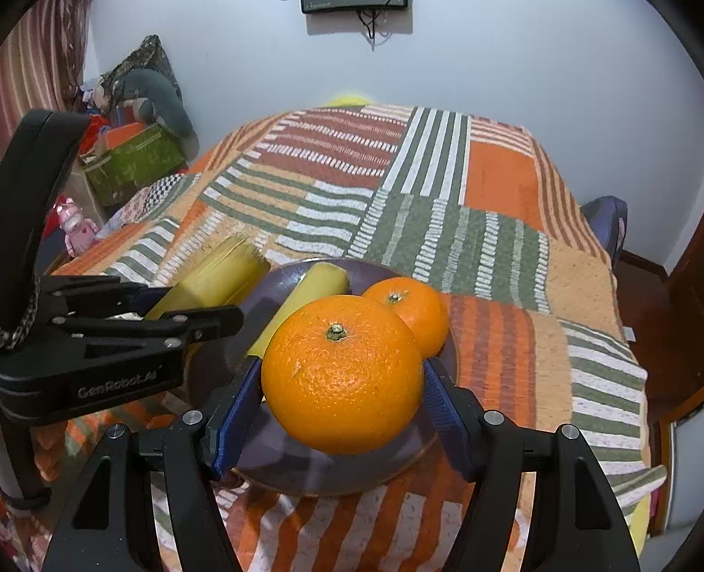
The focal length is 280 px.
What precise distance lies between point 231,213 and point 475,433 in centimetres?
31.6

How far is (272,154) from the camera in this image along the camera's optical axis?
1.163 ft

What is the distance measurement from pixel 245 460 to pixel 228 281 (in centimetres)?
10.9

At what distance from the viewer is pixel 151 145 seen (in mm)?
1022

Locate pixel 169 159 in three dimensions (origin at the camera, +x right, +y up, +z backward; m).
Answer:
(-0.981, 0.697, -1.184)

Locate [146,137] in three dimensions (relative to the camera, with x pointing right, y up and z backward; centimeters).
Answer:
(-102.1, 75.9, -98.3)

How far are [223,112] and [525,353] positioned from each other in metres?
1.50

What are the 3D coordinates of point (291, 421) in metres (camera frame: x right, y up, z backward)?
(-0.021, -0.048, -0.089)

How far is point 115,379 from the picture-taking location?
64 millimetres

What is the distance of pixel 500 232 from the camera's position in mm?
279

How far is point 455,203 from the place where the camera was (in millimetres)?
310

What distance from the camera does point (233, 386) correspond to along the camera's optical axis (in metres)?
0.09

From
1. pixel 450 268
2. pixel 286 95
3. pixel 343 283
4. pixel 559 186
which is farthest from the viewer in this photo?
pixel 286 95

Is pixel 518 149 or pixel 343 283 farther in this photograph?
pixel 518 149

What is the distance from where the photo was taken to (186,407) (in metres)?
0.17

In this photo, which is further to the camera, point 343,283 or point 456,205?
point 456,205

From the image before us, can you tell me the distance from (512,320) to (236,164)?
0.37m

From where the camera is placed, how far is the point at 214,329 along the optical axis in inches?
5.22

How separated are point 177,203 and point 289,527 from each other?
0.42 meters

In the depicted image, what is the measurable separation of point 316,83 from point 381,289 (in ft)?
3.80

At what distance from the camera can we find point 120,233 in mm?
331

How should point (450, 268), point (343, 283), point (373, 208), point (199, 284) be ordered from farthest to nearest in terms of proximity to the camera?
1. point (373, 208)
2. point (450, 268)
3. point (343, 283)
4. point (199, 284)
